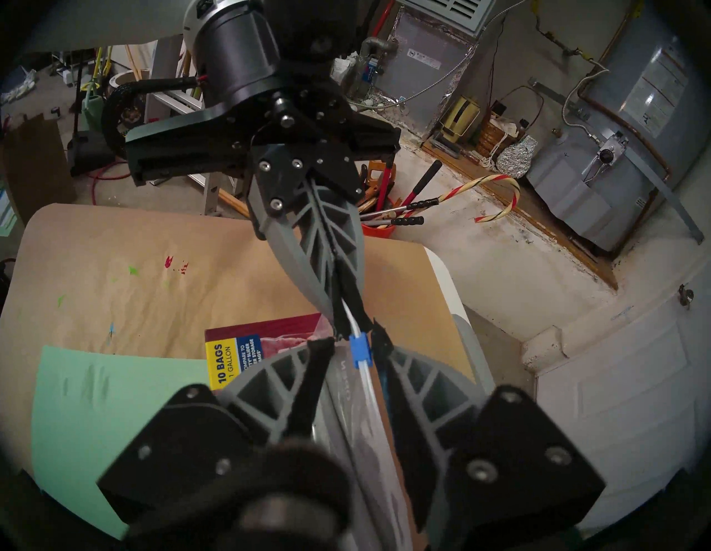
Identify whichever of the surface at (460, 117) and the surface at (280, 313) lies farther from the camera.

The surface at (460, 117)

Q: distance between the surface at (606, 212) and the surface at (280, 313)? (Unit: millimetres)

Around 1366 millimeters

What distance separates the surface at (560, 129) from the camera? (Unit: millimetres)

Around 1081 millimeters

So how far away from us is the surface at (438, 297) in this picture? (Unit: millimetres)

Around 334 millimeters

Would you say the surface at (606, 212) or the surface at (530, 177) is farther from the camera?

The surface at (530, 177)

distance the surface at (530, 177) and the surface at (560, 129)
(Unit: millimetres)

Around 268 millimeters

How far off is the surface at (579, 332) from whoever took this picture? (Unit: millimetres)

Around 1185 millimeters

